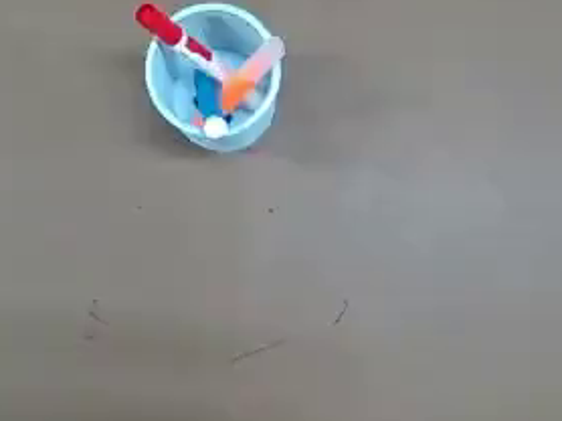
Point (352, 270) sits 620 millimetres from the camera.
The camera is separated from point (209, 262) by 624 millimetres.
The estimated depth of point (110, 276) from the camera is 626 millimetres.
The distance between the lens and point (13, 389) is 622 millimetres.
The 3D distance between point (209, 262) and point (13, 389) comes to 183 millimetres.
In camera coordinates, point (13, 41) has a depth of 641 millimetres.
